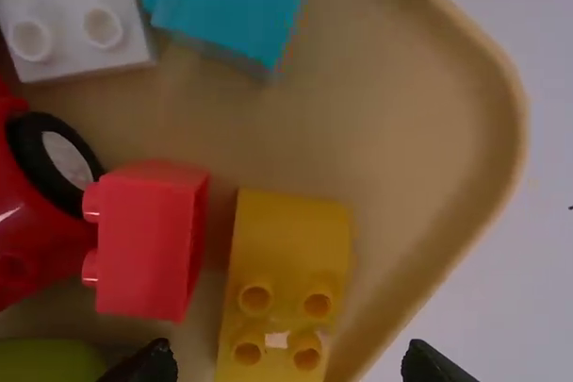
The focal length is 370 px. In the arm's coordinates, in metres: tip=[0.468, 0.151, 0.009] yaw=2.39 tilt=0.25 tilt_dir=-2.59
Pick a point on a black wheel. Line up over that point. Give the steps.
Black wheel: pixel (66, 160)
Where the gripper would land: (286, 349)
Offset right in the image ≈ -0.052 m
Offset up in the image ≈ 0.051 m
Image right, in the arm's axes = (cos(yaw), sin(yaw)) = (cos(2.39), sin(2.39)) = (-0.731, 0.683)
Image up, in the arm's axes = (-sin(yaw), cos(yaw)) = (-0.683, -0.731)
Move = offset right × image right + offset up × image up = -0.052 × (-0.731, 0.683) + 0.051 × (-0.683, -0.731) = (0.003, -0.073) m
Goal = tip + move = (0.468, 0.151) + (0.003, -0.073) = (0.471, 0.078) m
Distance to move = √(0.003² + (-0.073)²) = 0.073 m
Lined up to begin with (within 0.02 m)? 0.073 ≥ 0.02, so no
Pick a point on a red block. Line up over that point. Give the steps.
Red block: pixel (147, 246)
Where the gripper would land: (286, 349)
Offset right in the image ≈ -0.031 m
Offset up in the image ≈ 0.033 m
Image right, in the arm's axes = (cos(yaw), sin(yaw)) = (cos(2.39), sin(2.39)) = (-0.731, 0.683)
Image up, in the arm's axes = (-sin(yaw), cos(yaw)) = (-0.683, -0.731)
Move = offset right × image right + offset up × image up = -0.031 × (-0.731, 0.683) + 0.033 × (-0.683, -0.731) = (0.000, -0.045) m
Goal = tip + move = (0.468, 0.151) + (0.000, -0.045) = (0.468, 0.106) m
Distance to move = √(0.000² + (-0.045)²) = 0.045 m
Lined up to begin with (within 0.02 m)? 0.045 ≥ 0.02, so no
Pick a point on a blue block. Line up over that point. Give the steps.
Blue block: pixel (226, 24)
Where the gripper would land: (286, 349)
Offset right in the image ≈ -0.012 m
Offset up in the image ≈ 0.079 m
Image right, in the arm's axes = (cos(yaw), sin(yaw)) = (cos(2.39), sin(2.39)) = (-0.731, 0.683)
Image up, in the arm's axes = (-sin(yaw), cos(yaw)) = (-0.683, -0.731)
Move = offset right × image right + offset up × image up = -0.012 × (-0.731, 0.683) + 0.079 × (-0.683, -0.731) = (-0.045, -0.066) m
Goal = tip + move = (0.468, 0.151) + (-0.045, -0.066) = (0.423, 0.085) m
Distance to move = √((-0.045)² + (-0.066)²) = 0.080 m
Lined up to begin with (within 0.02 m)? 0.080 ≥ 0.02, so no
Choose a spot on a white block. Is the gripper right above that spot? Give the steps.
White block: pixel (119, 56)
Where the gripper would land: (286, 349)
Offset right in the image ≈ -0.040 m
Offset up in the image ≈ 0.076 m
Image right, in the arm's axes = (cos(yaw), sin(yaw)) = (cos(2.39), sin(2.39)) = (-0.731, 0.683)
Image up, in the arm's axes = (-sin(yaw), cos(yaw)) = (-0.683, -0.731)
Move = offset right × image right + offset up × image up = -0.040 × (-0.731, 0.683) + 0.076 × (-0.683, -0.731) = (-0.023, -0.083) m
Goal = tip + move = (0.468, 0.151) + (-0.023, -0.083) = (0.445, 0.068) m
Distance to move = √((-0.023)² + (-0.083)²) = 0.086 m
Lined up (within 0.02 m)? 0.086 ≥ 0.02, so no
